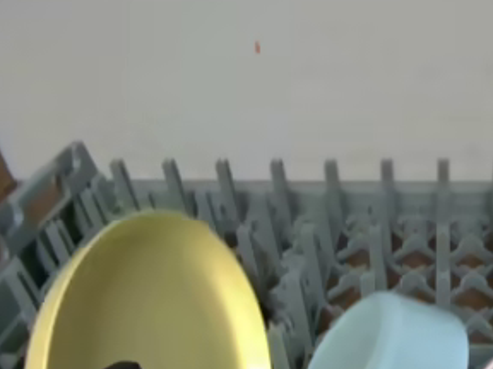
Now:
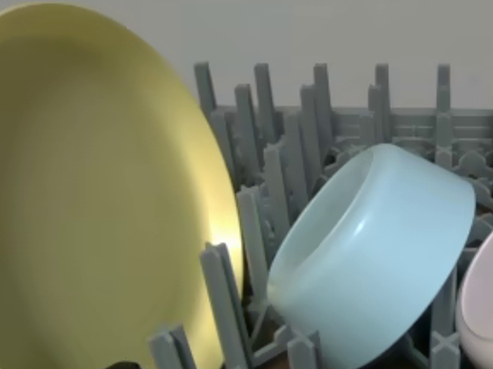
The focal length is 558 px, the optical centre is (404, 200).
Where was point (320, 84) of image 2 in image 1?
[331, 179]
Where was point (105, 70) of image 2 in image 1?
[154, 244]
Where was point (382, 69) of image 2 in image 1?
[387, 164]
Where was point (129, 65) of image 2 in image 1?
[172, 233]
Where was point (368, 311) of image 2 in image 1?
out of view
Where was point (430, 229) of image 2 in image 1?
out of view
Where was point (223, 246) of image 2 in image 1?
out of view
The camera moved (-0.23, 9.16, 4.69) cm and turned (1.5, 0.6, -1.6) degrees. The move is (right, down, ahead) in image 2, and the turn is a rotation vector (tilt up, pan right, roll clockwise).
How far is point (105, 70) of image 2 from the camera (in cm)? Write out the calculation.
Same point in image 1: (154, 244)
Lens distortion: small
Corrected for the turn = (154, 244) rotated by (-1.5, -0.6, 1.6) degrees = (145, 252)
Shift in y = 252 - 70 = 182 px
Pixels from centre = 252 - 200 = 52 px
Depth = (focal length * move down - pixels from centre * move ahead) / shift = (558 * 9.16 - 52 * 4.69) / 182 = (5111.28 - 243.88) / 182 = 4867.4 / 182 = 26.7 cm
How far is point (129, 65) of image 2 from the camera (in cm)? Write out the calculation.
Same point in image 1: (172, 233)
Lens distortion: small
Corrected for the turn = (172, 233) rotated by (-1.5, -0.6, 1.6) degrees = (164, 241)
Shift in y = 241 - 65 = 176 px
Pixels from centre = 241 - 200 = 41 px
Depth = (focal length * move down - pixels from centre * move ahead) / shift = (558 * 9.16 - 41 * 4.69) / 176 = (5111.28 - 192.29) / 176 = 4918.99 / 176 = 27.9 cm
